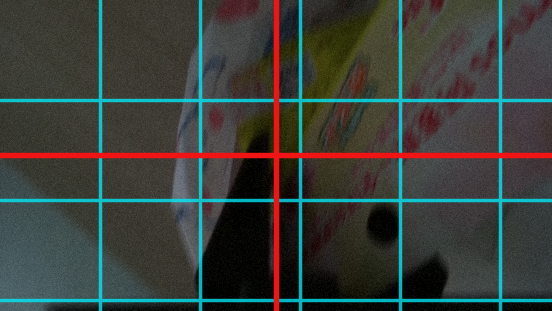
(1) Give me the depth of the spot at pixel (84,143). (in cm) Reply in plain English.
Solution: It's 22.8cm away.
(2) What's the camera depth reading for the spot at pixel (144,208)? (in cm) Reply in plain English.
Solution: I'd estimate 21.7cm.
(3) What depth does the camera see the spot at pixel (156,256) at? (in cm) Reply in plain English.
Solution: About 21.4cm.
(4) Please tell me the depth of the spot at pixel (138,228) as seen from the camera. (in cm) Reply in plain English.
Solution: Roughly 21.8cm.
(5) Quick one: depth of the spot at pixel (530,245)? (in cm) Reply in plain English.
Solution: I'd estimate 13.4cm.
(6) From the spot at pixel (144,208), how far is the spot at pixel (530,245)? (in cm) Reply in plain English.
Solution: Just about 24.0cm.
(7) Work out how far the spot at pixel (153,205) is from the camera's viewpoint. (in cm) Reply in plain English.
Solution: 21.6cm from the camera.
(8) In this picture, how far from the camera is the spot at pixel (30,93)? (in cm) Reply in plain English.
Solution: 23.8cm.
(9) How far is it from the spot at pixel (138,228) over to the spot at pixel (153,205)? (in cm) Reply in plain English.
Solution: Roughly 2.3cm.
